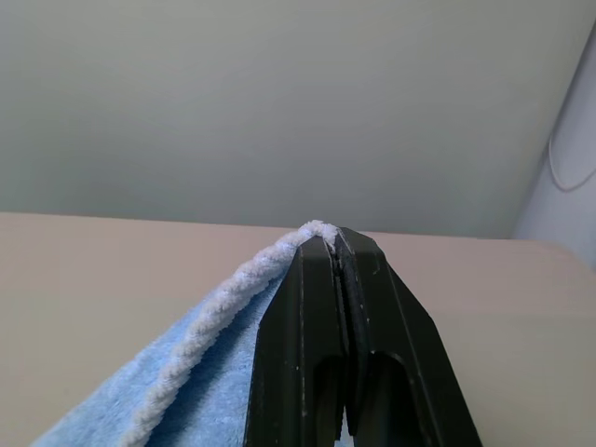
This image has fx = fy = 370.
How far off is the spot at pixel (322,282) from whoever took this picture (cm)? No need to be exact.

The spot at pixel (322,282) sits about 7 cm away.

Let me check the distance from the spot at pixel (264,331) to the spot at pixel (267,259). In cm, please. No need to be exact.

About 3 cm apart.

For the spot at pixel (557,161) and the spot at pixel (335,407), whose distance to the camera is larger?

It's the spot at pixel (557,161).

